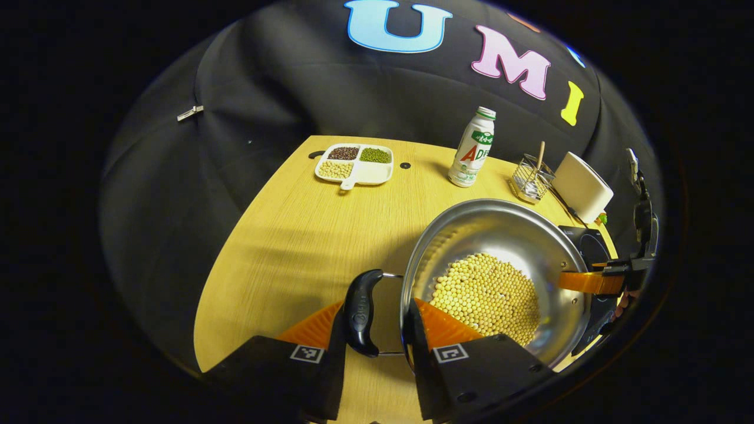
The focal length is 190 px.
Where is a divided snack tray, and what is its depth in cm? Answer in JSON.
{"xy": [370, 172], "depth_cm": 37.0}
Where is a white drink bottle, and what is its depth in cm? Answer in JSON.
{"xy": [475, 145], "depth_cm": 31.1}
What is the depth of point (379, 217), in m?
0.304
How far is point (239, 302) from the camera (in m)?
0.169
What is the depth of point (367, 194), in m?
0.346
